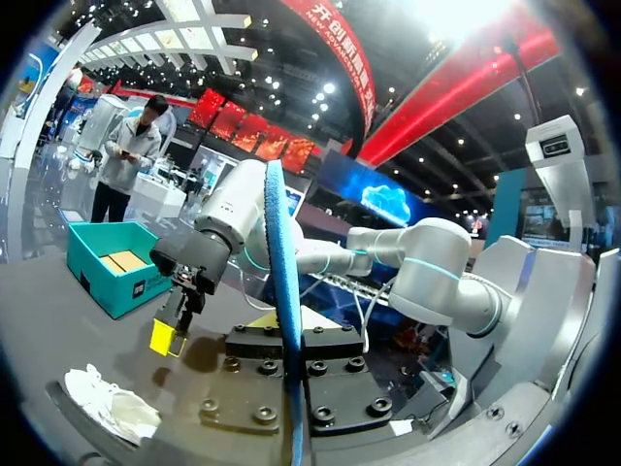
Guess how far pixel column 300, row 118 is from the lens. (in centimetres) Format: JSON
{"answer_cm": 579}

How far is the insole at column 282, row 282 from me, looking through this camera (centimetres)? Format: JSON
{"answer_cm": 8}

What's the camera's distance to pixel column 297, row 92 (centimetres)? Format: JSON
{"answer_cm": 462}

dist pixel column 297, row 92 to the insole at column 282, row 282 (centimetres)? Format: JSON
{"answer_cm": 592}

camera to pixel column 464, row 210 longer than camera to pixel column 408, row 344? Format: JSON
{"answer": true}

